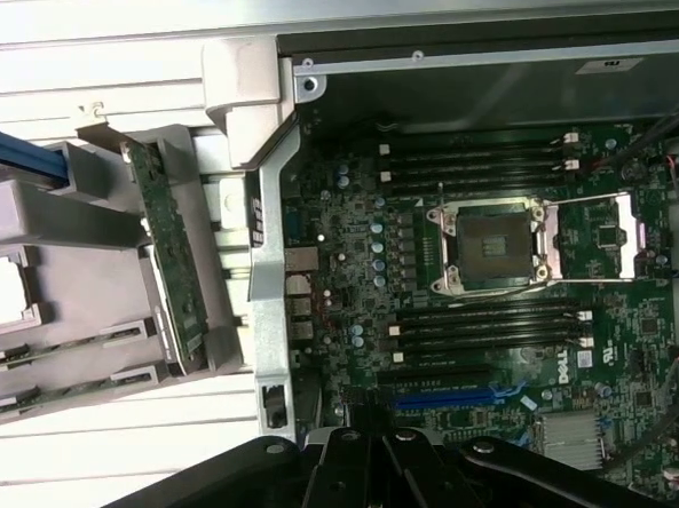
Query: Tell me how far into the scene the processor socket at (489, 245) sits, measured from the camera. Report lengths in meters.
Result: 0.351 meters
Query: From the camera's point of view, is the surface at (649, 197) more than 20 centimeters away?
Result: yep
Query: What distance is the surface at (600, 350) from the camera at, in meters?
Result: 0.353 meters
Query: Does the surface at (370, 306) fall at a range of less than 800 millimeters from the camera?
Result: yep
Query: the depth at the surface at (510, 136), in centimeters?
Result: 35.2 centimeters
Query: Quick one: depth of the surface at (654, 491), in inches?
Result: 13.9 inches
